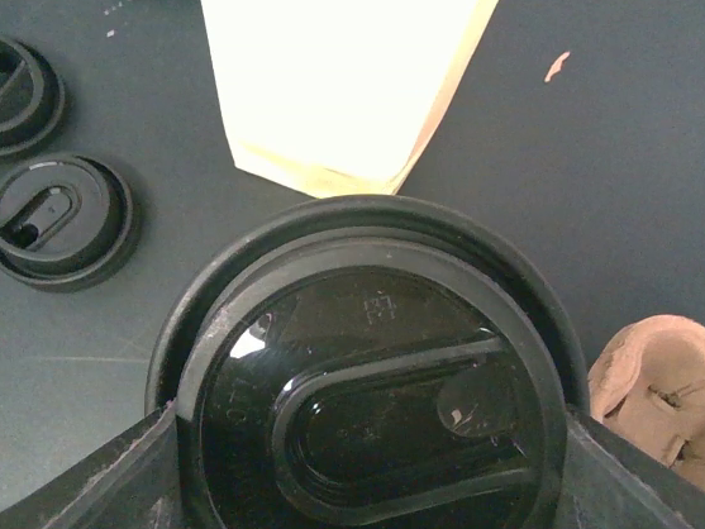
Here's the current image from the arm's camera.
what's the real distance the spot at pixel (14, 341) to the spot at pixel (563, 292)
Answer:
13.8 in.
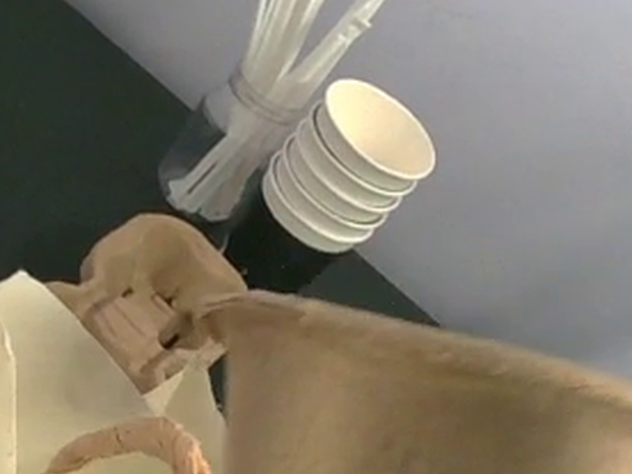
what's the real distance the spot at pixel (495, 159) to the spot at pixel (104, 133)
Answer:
13.2 in.
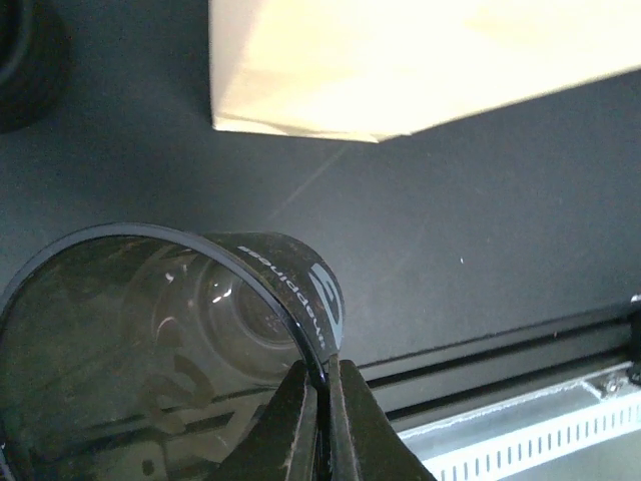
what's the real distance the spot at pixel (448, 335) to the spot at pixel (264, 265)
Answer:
9.5 in.
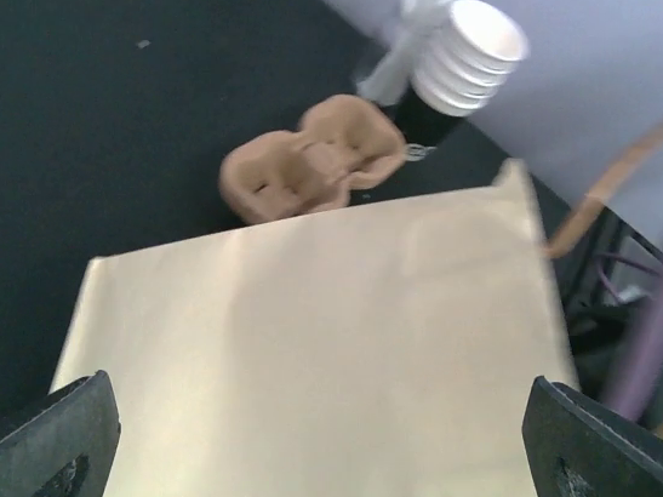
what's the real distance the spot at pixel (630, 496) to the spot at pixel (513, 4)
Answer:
27.8 in.
